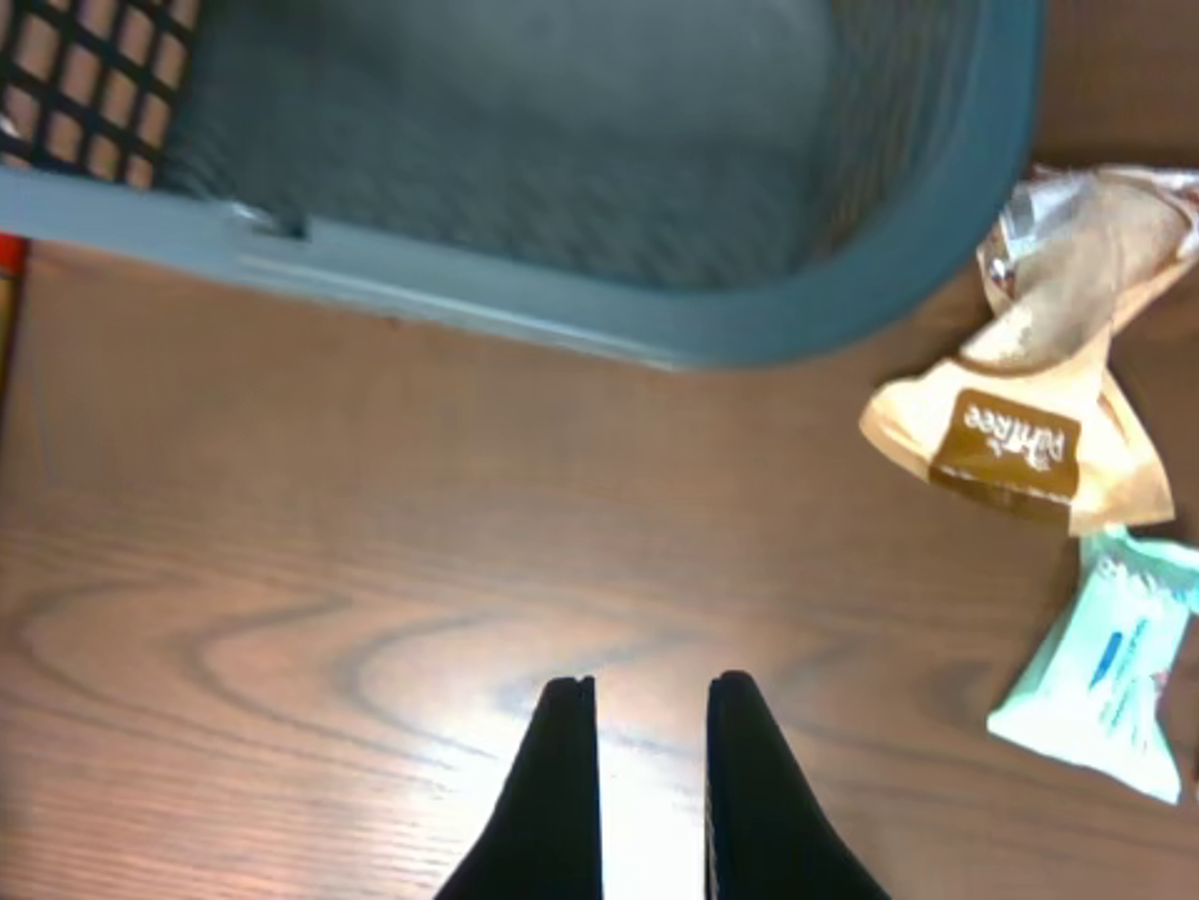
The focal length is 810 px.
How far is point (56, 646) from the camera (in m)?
0.472
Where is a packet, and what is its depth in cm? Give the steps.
Location: (1075, 713)
Edge pixels: (1081, 764), (1165, 544)
Size in the image = √((1165 - 1081)² + (764 - 544)²) = 235 px
True size ≈ 11.6 cm
Depth = focal length × true size / size in the image = 810 × 11.6 / 235 = 40.0 cm
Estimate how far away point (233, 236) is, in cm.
18.8
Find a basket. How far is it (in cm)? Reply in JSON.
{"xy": [668, 183], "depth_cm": 43.7}
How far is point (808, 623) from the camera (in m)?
0.440
